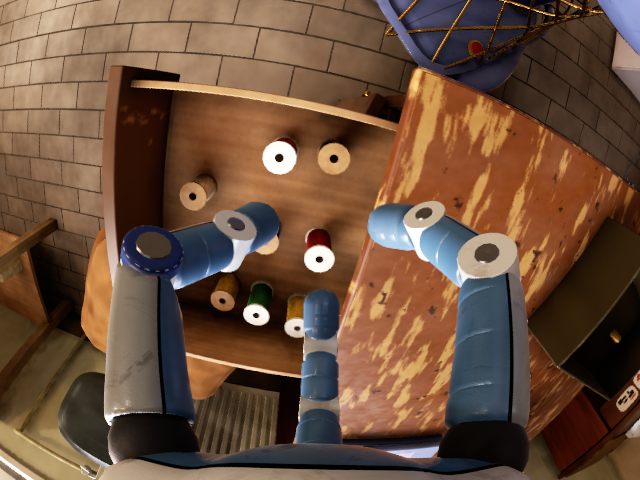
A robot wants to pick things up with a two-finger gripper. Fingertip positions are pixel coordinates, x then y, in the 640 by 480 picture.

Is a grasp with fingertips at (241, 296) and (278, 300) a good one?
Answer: Yes

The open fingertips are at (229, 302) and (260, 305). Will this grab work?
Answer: No

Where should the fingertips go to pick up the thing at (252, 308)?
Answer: [[240, 295], [279, 305]]

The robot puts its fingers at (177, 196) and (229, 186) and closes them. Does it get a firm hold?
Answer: No

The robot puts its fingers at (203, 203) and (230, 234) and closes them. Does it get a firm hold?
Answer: No

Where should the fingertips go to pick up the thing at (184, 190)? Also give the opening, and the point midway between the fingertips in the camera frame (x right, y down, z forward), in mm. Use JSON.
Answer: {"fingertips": [[197, 167], [204, 209]], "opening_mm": 52, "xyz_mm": [-138, -60, 329]}

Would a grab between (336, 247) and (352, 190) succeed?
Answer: No

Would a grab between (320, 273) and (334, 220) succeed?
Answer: Yes

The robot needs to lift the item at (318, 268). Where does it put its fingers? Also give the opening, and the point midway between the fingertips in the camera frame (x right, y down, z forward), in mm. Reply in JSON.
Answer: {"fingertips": [[295, 247], [340, 245]], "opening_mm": 53, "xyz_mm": [-2, 7, 349]}

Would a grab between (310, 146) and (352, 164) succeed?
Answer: Yes

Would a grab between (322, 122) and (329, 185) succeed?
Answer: No

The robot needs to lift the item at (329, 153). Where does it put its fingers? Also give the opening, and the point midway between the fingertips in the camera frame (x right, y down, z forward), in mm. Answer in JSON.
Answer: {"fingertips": [[314, 139], [348, 169]], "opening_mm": 51, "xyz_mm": [13, -93, 317]}

